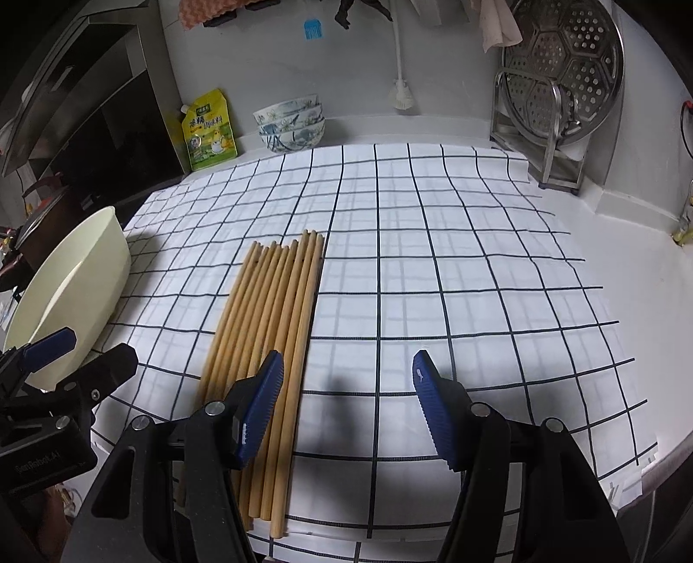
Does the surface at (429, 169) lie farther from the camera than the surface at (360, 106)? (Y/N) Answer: N.
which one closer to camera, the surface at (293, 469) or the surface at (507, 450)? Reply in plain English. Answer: Should be the surface at (507, 450).
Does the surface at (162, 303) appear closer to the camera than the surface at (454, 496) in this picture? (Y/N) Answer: N.
